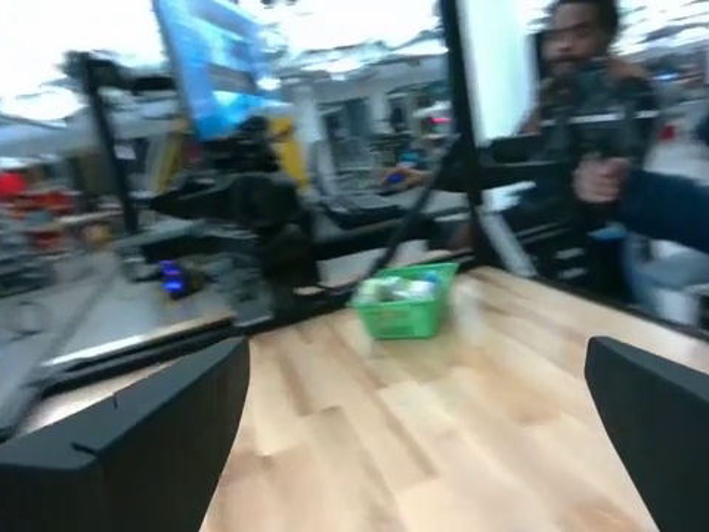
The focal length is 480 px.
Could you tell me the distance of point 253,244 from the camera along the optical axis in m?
0.72

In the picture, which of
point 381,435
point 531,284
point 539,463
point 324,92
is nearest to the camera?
point 539,463

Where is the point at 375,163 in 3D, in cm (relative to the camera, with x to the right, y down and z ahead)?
(21.4, -100.2, 468.9)

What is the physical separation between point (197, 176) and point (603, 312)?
0.55 metres

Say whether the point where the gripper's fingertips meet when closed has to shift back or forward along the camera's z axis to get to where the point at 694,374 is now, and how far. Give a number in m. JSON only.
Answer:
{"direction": "back", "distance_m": 0.029}

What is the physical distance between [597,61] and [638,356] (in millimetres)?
1386

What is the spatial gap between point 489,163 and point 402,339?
1.306 feet

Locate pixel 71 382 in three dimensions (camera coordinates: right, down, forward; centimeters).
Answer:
(-40.2, 16.5, 69.4)

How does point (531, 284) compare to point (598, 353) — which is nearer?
point (598, 353)

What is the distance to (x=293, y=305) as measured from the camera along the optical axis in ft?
2.54

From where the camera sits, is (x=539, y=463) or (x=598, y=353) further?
(x=539, y=463)

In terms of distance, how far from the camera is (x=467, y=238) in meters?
0.86

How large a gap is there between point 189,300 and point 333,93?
2263 mm

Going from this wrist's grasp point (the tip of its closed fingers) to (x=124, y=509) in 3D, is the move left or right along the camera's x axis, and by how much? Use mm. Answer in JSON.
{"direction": "left", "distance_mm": 46}

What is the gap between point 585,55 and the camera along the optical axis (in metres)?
1.21

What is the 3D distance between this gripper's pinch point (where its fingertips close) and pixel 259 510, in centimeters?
33.5

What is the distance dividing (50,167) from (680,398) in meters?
5.59

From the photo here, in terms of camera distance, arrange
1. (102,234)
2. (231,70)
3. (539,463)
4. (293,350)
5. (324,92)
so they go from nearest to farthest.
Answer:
(539,463), (293,350), (231,70), (324,92), (102,234)

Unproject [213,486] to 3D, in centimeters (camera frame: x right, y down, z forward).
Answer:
(-2.6, 4.2, 9.1)

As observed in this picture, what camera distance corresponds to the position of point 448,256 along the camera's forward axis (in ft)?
2.86

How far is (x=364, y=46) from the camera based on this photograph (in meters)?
4.37

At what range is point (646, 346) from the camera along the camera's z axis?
1.579 feet

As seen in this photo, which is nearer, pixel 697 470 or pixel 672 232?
pixel 697 470

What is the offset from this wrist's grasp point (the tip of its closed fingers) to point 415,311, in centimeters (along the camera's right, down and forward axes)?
(6.3, 3.7, 49.4)

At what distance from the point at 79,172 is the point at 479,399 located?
5.31 meters

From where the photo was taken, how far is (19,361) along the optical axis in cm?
349.7

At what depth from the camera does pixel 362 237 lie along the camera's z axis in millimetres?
1055
